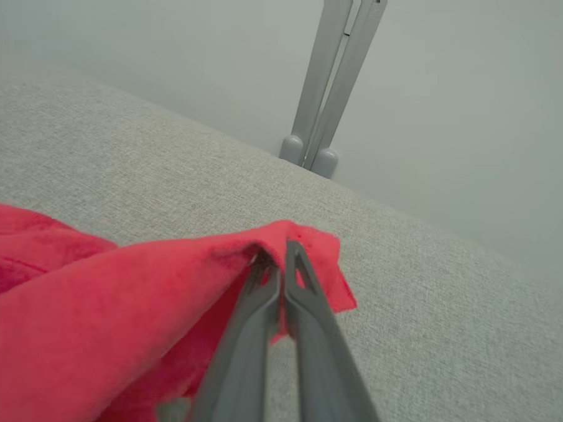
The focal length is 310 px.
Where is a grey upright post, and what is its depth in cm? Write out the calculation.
Pixel: (321, 81)
Edge pixels: (306, 73), (353, 87)
Apparent size = √((353 − 306)² + (87 − 73)²) = 49 px
Physical size ≈ 7.8 cm
Distance from the camera = focal length × physical size / apparent size = 310 × 7.8 / 49 = 49.3 cm
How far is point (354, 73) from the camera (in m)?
0.458
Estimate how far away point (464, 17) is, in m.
0.366
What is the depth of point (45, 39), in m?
0.634
